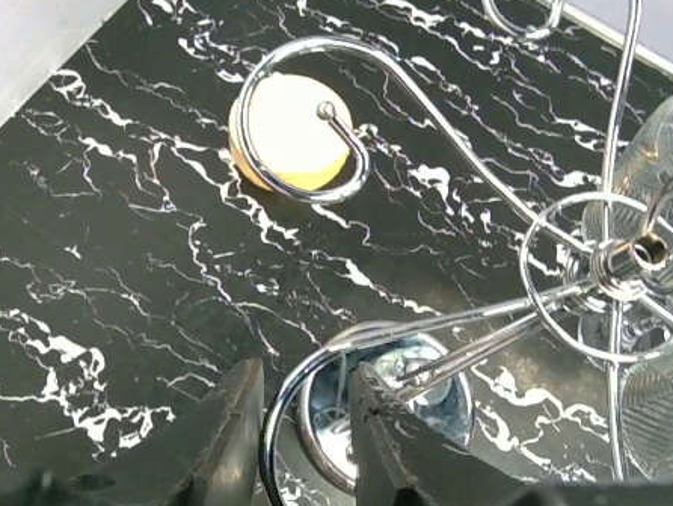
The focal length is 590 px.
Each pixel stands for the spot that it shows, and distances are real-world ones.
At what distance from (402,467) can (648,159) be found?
8.49 inches

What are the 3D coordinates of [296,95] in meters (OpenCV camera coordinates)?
(-0.036, -0.139, 0.537)

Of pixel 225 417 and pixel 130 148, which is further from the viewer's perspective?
pixel 130 148

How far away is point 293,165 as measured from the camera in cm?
51.4

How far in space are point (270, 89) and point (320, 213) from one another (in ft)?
0.389

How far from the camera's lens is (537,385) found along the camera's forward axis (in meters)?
0.508

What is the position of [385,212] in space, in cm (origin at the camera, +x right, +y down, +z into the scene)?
(4.5, -3.7, 55.1)

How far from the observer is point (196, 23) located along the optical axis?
60.2 centimetres

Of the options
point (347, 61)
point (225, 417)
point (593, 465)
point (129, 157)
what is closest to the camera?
point (225, 417)

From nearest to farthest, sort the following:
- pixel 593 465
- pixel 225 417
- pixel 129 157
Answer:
1. pixel 225 417
2. pixel 593 465
3. pixel 129 157

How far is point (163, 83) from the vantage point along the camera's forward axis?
571 millimetres

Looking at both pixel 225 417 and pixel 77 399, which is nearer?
pixel 225 417

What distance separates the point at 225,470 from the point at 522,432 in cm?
44.9

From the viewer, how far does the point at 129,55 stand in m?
0.578

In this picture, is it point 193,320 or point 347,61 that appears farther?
point 347,61

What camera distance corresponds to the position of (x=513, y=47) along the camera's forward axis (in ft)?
2.110

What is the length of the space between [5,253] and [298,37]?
0.349 meters

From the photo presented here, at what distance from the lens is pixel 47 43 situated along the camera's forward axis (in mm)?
532

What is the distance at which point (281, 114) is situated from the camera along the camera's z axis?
1.734 feet

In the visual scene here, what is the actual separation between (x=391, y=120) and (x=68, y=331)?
1.166ft

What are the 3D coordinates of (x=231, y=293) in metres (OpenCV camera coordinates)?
(-0.090, 0.035, 0.502)

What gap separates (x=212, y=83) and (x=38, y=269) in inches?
9.39

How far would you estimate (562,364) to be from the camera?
51.8 cm
